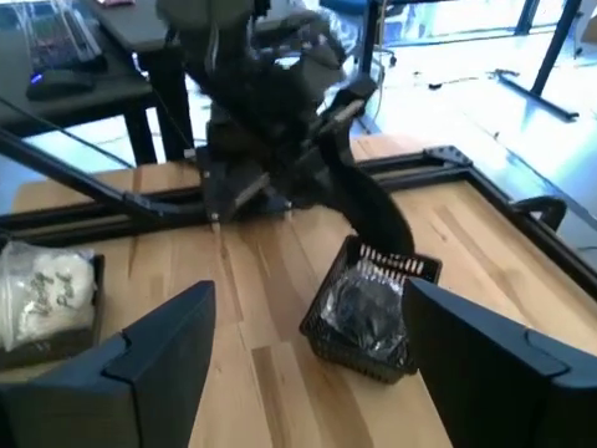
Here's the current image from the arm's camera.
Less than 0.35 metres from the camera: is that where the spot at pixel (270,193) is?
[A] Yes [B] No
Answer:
B
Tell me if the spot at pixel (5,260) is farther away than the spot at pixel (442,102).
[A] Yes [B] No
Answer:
B
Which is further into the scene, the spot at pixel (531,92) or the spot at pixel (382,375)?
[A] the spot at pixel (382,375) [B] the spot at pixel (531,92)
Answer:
B
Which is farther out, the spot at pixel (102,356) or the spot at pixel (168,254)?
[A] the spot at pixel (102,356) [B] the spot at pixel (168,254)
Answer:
B
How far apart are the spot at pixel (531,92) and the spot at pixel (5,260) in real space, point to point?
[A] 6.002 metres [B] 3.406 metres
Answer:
B
